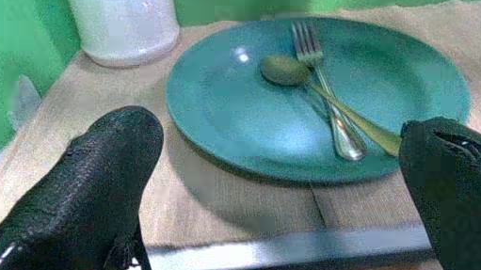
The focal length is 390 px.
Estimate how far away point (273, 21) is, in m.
0.38
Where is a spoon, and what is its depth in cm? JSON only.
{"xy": [280, 70], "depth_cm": 31.9}
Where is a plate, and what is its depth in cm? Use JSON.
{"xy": [268, 129], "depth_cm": 28.1}
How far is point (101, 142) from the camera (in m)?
0.08
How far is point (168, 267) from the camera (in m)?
0.21
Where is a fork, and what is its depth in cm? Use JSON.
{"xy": [350, 147], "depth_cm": 25.4}
